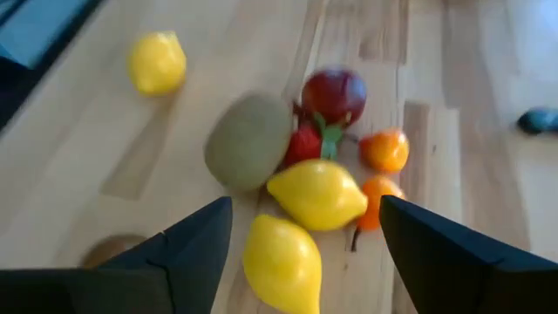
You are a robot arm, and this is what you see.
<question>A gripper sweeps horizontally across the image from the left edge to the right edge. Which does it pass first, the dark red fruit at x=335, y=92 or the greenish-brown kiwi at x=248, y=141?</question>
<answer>The greenish-brown kiwi</answer>
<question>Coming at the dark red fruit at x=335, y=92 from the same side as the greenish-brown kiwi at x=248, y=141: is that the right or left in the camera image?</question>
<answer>Left</answer>
